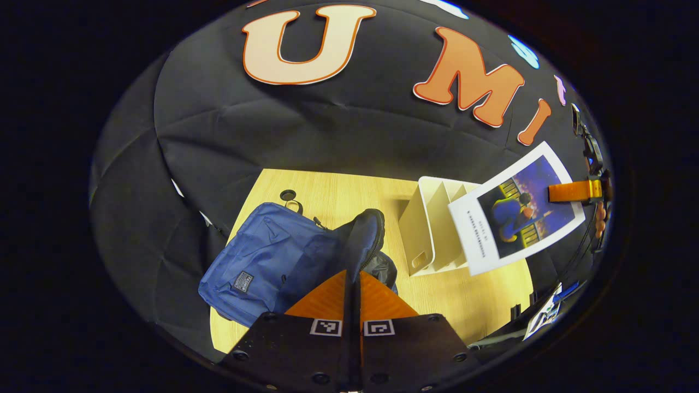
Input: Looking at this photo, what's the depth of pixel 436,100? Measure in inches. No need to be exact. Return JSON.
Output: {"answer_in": 14}
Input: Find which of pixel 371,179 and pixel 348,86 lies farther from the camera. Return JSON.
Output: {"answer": "pixel 371,179"}
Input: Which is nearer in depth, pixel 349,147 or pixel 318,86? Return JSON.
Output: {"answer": "pixel 318,86"}
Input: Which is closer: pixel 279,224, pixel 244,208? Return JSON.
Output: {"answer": "pixel 279,224"}
